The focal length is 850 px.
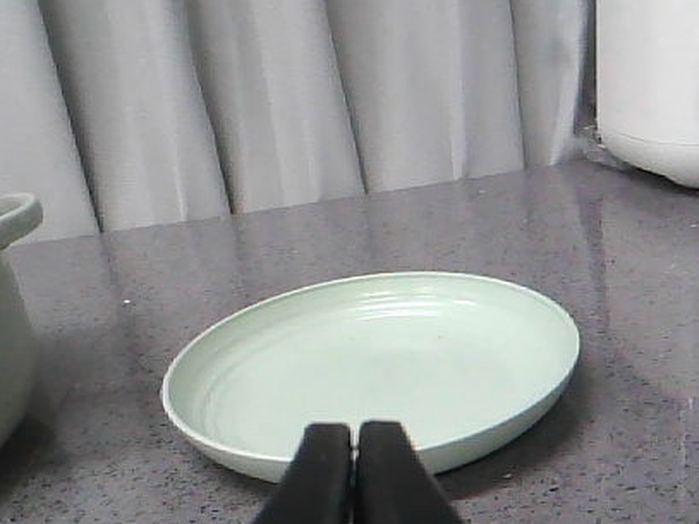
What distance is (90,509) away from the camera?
36.8cm

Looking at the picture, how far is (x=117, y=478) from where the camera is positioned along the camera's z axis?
1.270 ft

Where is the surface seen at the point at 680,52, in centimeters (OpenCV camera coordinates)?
(23.6, -15.0, 61.1)

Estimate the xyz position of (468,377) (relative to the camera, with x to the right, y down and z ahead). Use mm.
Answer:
(58, 57, 418)

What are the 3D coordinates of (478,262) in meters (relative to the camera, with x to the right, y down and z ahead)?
(0.090, 0.000, 0.593)

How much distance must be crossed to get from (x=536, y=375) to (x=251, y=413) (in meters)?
0.137

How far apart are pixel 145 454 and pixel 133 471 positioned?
0.048ft

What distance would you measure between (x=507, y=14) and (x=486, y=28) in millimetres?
22

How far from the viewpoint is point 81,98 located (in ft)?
2.555

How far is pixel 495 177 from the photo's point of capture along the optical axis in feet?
2.633

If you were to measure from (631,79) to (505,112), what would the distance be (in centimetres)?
14.7

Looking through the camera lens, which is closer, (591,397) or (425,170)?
(591,397)

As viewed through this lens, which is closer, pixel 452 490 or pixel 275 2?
pixel 452 490

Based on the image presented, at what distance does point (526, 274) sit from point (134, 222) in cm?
41.5

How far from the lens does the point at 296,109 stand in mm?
793

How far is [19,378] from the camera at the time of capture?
0.406 meters

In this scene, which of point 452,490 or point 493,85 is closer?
point 452,490

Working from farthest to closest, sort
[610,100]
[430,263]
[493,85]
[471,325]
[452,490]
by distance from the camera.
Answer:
[493,85], [610,100], [430,263], [471,325], [452,490]

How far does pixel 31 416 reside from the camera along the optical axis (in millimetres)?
460

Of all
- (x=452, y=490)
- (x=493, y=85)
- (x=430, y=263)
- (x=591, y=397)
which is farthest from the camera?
(x=493, y=85)

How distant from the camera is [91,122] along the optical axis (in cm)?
78.8

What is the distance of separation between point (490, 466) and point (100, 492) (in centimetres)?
17.2

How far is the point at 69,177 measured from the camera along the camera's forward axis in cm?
78.9
